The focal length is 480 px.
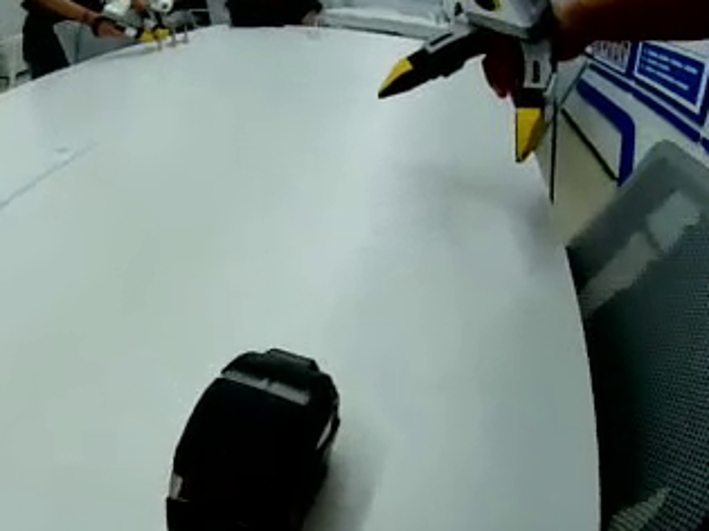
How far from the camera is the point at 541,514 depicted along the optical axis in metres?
0.22

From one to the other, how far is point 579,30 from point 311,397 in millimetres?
422

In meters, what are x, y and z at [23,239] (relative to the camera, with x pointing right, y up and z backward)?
(-0.301, 0.039, -0.367)

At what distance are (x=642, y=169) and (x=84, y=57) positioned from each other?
5.073 ft

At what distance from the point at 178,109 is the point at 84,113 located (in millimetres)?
181

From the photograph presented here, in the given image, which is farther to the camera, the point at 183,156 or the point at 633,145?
the point at 633,145

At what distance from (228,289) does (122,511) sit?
7.06 inches

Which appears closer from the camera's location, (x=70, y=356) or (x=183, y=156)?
(x=70, y=356)

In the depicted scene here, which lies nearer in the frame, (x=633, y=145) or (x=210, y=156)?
(x=210, y=156)

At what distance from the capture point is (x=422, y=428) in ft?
0.82

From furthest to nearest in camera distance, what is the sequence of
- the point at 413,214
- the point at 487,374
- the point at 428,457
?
the point at 413,214
the point at 487,374
the point at 428,457

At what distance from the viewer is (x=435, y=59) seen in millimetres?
430

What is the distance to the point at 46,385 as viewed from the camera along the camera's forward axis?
235 millimetres

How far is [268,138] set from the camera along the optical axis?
0.60m

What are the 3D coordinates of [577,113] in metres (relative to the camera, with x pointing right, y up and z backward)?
(2.070, 1.462, -3.903)

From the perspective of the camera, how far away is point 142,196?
44.1cm

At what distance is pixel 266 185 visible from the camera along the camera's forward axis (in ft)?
1.56

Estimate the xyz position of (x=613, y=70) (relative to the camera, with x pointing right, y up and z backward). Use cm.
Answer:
(217.0, 168.5, -328.7)

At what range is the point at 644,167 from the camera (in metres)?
0.38

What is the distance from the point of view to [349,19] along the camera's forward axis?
10.344ft

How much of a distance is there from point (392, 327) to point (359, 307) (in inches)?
1.13

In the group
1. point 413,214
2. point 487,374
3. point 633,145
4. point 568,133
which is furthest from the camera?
point 568,133

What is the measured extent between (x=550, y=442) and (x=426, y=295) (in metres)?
0.14
